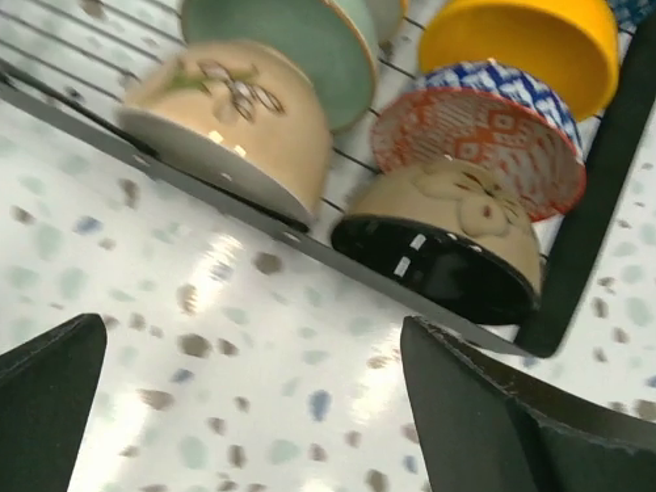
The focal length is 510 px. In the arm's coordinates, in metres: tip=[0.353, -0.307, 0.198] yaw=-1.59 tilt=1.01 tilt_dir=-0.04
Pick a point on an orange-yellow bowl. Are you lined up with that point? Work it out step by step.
Orange-yellow bowl: at (526, 3)
Going straight down, the gripper lands at: (252, 329)
Error right in the picture: about 0.133 m
Error up in the picture: about 0.160 m
Picture right, in the arm's axes = (cos(yaw), sin(yaw)) = (cos(-1.59), sin(-1.59)) = (-0.019, -1.000)
Picture up, in the arm's axes = (-sin(yaw), cos(yaw)) = (1.000, -0.019)
Move = error right * picture right + error up * picture up = 0.133 * (-0.019, -1.000) + 0.160 * (1.000, -0.019) = (0.157, -0.136) m
New position = tip + move = (0.353, -0.307) + (0.157, -0.136) = (0.510, -0.443) m
Distance to move = sqrt(0.157^2 + (-0.136)^2) = 0.208 m
Lined up (within 0.02 m)? 0.208 >= 0.02, so no
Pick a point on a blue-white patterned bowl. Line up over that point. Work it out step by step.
Blue-white patterned bowl: at (421, 127)
Going straight down, the gripper lands at: (252, 329)
Error right in the picture: about 0.106 m
Error up in the picture: about 0.127 m
Picture right, in the arm's axes = (cos(yaw), sin(yaw)) = (cos(-1.59), sin(-1.59)) = (-0.019, -1.000)
Picture up, in the arm's axes = (-sin(yaw), cos(yaw)) = (1.000, -0.019)
Move = error right * picture right + error up * picture up = 0.106 * (-0.019, -1.000) + 0.127 * (1.000, -0.019) = (0.125, -0.108) m
New position = tip + move = (0.353, -0.307) + (0.125, -0.108) = (0.478, -0.415) m
Distance to move = sqrt(0.125^2 + (-0.108)^2) = 0.165 m
Lined up already (within 0.02 m)? 0.165 >= 0.02, so no
